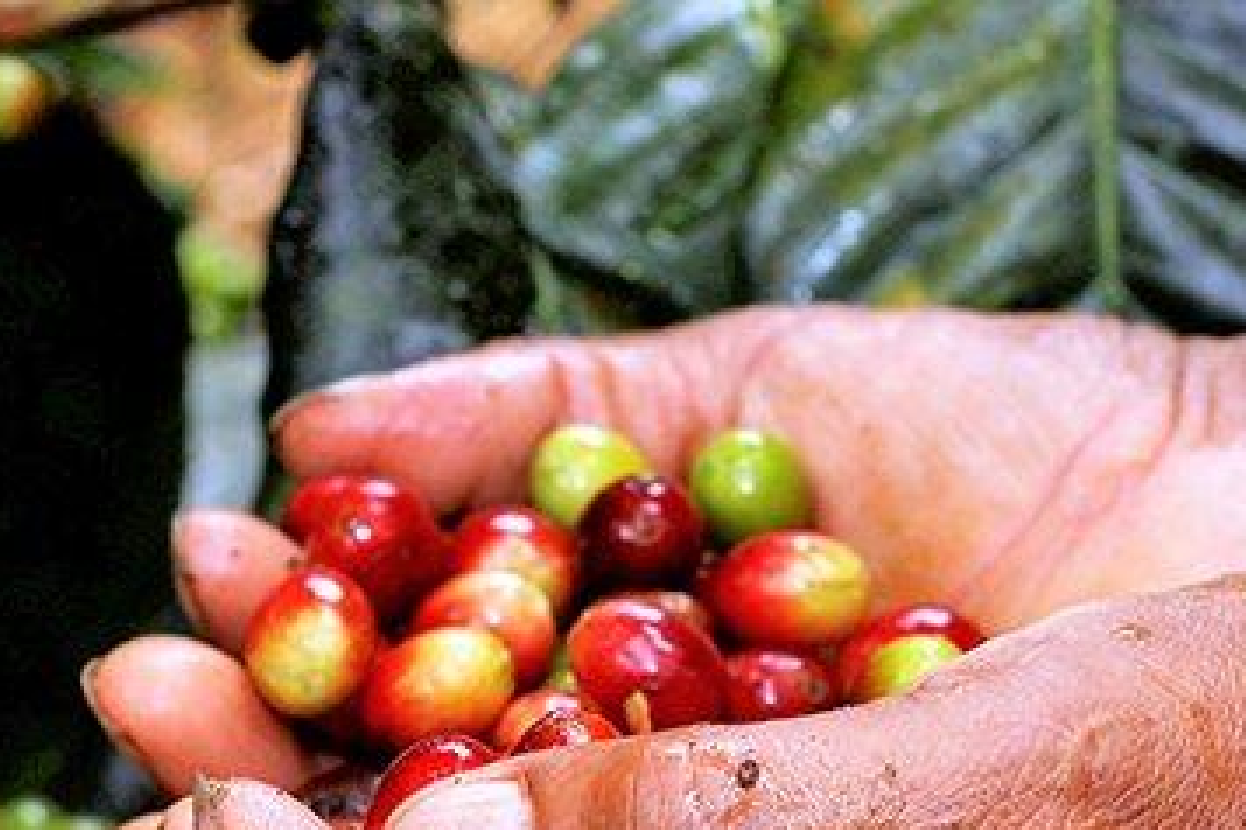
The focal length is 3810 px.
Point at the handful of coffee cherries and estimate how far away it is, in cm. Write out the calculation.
Position in the image: (586, 642)
Edge pixels: (264, 600), (978, 642)
Apparent size = √((978 - 264)² + (642 - 600)²) = 715 px
True size ≈ 8.2 cm
Distance = focal length × true size / apparent size = 3810 × 8.2 / 715 = 43.7 cm
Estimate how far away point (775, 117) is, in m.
0.506
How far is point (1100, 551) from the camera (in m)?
0.454
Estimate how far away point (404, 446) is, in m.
0.457
